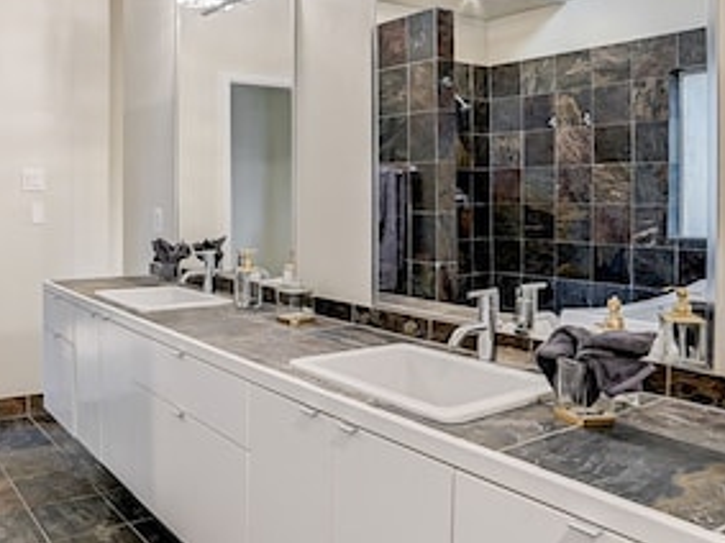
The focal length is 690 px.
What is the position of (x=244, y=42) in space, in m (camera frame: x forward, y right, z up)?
(2.84, -0.51, 0.99)

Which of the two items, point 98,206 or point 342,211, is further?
point 98,206

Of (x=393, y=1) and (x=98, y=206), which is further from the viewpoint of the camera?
(x=98, y=206)

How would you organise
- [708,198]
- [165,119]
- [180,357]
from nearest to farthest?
1. [708,198]
2. [180,357]
3. [165,119]

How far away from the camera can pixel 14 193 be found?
3.56m

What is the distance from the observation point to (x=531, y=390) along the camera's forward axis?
169 cm

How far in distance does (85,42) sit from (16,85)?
51 centimetres

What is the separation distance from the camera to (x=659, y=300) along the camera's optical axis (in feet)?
5.78

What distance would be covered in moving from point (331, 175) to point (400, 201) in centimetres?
32

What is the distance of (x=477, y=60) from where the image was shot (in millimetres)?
2067

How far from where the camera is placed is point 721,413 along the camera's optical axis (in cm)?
162

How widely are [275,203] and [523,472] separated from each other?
171 centimetres

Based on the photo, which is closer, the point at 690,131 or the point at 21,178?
the point at 690,131

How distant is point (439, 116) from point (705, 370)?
95 cm

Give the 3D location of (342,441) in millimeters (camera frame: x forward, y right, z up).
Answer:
(1592, -62, -365)

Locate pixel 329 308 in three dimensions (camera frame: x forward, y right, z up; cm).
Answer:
(252, -14, -12)

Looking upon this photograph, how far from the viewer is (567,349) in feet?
5.05

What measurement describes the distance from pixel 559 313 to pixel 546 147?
1.43 feet

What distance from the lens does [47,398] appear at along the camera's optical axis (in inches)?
124

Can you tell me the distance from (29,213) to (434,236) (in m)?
2.54

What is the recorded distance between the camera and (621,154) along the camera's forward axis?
1.79 meters

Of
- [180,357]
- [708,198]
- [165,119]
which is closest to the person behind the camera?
[708,198]

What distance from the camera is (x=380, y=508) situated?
1.51 metres
